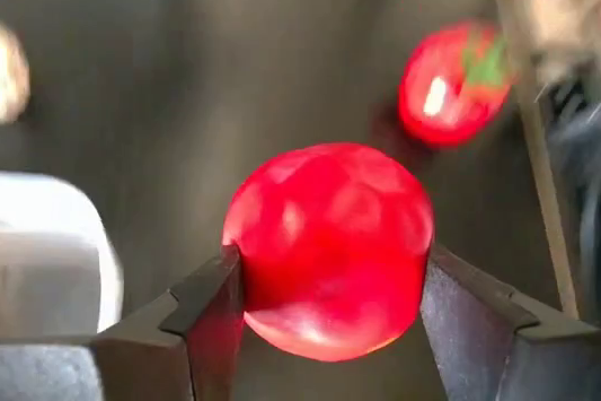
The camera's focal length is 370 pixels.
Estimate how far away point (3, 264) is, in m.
0.189
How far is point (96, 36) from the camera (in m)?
0.238
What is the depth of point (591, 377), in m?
0.047
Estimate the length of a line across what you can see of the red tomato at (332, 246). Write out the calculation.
Real size ~ 5.8 cm
Endpoints: (308, 147), (360, 356)
Apparent size = sqrt((360 - 308)**2 + (356 - 147)**2) = 215 px
